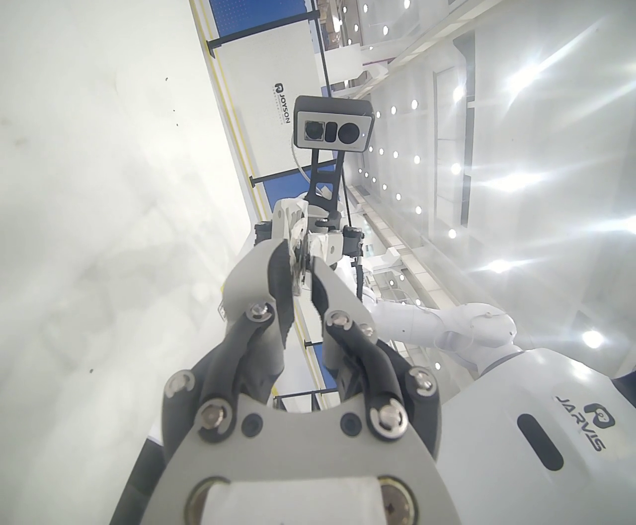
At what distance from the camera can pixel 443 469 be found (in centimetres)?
31.1

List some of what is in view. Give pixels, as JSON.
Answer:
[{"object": "little metal key", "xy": [297, 274]}]

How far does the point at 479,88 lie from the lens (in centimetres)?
375.0

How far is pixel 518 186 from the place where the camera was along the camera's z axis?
3638 millimetres

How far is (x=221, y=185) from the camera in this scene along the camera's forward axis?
1.609 feet

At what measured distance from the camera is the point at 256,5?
209.7 centimetres

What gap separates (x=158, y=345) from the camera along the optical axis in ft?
0.807

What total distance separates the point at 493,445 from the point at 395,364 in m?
0.376

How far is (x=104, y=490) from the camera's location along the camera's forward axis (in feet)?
0.502

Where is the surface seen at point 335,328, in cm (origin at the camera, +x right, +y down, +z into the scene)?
(1.0, 2.5, 8.9)

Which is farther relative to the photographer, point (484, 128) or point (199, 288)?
point (484, 128)

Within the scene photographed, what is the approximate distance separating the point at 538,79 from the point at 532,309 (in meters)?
3.562

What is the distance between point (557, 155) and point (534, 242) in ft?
4.350

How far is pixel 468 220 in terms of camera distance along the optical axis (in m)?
4.695

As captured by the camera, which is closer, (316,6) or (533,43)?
(316,6)

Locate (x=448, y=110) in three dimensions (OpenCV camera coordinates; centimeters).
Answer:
(271.1, -295.1, 443.9)

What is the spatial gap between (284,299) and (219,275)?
33.5 centimetres

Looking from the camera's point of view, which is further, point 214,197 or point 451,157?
point 451,157
